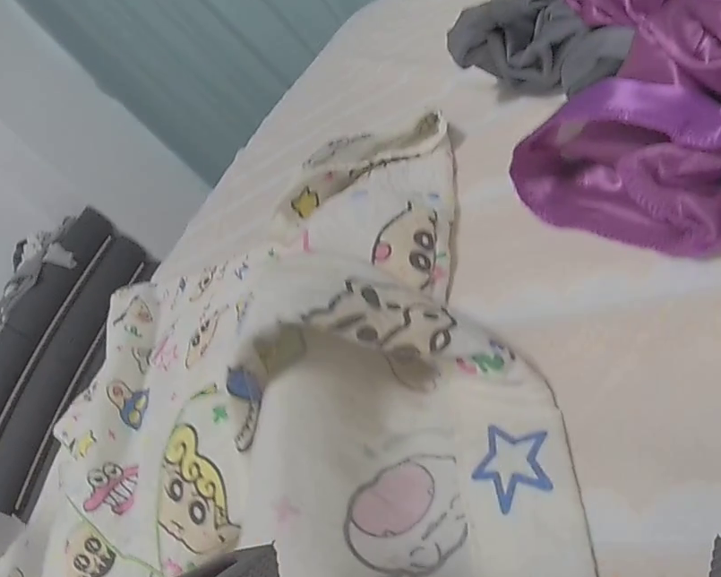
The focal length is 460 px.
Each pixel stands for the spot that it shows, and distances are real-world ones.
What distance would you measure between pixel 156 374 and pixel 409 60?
0.39m

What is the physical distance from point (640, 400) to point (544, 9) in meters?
0.24

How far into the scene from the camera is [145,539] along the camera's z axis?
23.1 centimetres

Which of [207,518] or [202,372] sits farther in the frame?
[202,372]

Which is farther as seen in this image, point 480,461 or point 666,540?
point 480,461

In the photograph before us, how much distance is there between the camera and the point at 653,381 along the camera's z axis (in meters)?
0.11

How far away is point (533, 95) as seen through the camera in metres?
0.25

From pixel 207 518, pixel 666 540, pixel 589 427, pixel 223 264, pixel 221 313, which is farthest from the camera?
pixel 223 264

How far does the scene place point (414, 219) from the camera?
0.21 meters

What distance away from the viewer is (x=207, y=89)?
191.3 centimetres

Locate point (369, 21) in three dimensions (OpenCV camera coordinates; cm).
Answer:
(-0.3, -54.5, 89.9)

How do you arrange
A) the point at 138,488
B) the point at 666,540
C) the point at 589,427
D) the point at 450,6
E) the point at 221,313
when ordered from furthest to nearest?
the point at 450,6 → the point at 221,313 → the point at 138,488 → the point at 589,427 → the point at 666,540

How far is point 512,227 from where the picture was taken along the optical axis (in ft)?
0.63

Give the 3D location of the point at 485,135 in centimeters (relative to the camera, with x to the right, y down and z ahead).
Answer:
(7.0, -9.0, 25.7)

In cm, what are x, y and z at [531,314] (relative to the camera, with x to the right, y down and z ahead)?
(6.0, 0.9, 15.5)

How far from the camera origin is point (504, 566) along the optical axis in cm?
10.4

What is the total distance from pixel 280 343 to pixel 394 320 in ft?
0.11

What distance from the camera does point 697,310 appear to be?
4.40 inches

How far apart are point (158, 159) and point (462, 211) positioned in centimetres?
224.4

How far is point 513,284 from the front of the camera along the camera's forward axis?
6.72 inches

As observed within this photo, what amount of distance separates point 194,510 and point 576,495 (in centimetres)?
13.4

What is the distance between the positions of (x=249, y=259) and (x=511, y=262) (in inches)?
9.56

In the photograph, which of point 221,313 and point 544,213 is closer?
point 544,213
